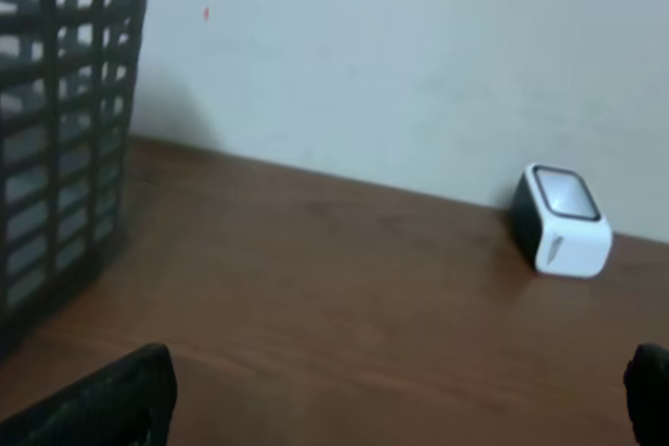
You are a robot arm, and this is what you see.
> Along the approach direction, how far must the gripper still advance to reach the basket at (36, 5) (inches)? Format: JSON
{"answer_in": 6.4}
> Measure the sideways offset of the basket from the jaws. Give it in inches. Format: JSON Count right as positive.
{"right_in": -6.6}
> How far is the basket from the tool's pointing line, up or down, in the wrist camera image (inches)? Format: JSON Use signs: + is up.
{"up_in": 2.4}
